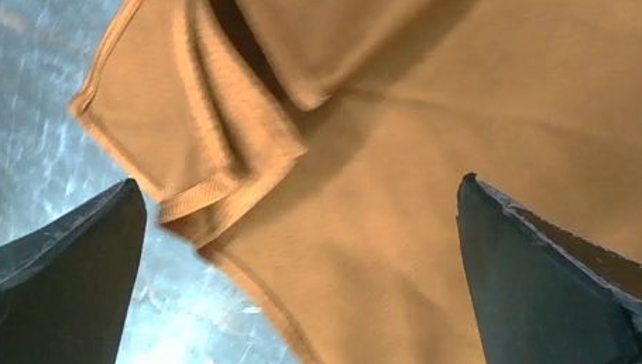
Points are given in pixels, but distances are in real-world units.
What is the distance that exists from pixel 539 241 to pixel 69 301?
0.261 feet

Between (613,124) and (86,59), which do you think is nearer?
(613,124)

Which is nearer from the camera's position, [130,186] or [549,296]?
[549,296]

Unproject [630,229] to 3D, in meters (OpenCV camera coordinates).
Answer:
(0.103, 0.015, 0.207)

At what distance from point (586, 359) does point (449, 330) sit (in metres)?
0.161

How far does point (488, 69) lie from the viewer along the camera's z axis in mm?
214

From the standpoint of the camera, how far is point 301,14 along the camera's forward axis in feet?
0.653

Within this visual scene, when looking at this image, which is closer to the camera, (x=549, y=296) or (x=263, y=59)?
(x=549, y=296)

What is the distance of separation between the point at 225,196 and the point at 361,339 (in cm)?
8.3

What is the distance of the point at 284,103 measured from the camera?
0.236m

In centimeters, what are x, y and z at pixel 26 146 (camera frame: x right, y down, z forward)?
(-16.2, -2.0, 33.0)

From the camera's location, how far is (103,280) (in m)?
0.120

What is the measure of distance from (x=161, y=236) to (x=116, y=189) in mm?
171

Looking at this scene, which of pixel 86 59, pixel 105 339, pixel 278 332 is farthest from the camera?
pixel 86 59

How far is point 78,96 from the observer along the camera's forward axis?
296 millimetres

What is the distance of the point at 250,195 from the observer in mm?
237

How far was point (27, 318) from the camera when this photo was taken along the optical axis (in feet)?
0.289

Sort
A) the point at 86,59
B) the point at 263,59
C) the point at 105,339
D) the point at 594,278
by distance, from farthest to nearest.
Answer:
1. the point at 86,59
2. the point at 263,59
3. the point at 105,339
4. the point at 594,278

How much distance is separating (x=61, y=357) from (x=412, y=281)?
0.537 feet

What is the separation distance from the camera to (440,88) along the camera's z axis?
0.730 ft

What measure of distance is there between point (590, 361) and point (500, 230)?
0.038 m

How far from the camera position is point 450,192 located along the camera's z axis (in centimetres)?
23.0

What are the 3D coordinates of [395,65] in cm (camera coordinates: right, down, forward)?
(2.8, -4.4, 22.7)
